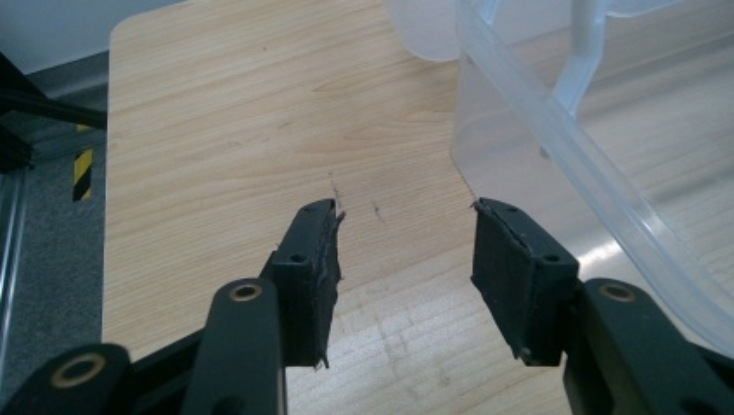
The depth of the surface at (42, 325) is 85.1 cm.
The depth of the surface at (530, 203) is 22.4 cm.
The depth of the surface at (333, 253) is 9.1 cm.
The depth of the surface at (364, 362) is 18.8 cm.
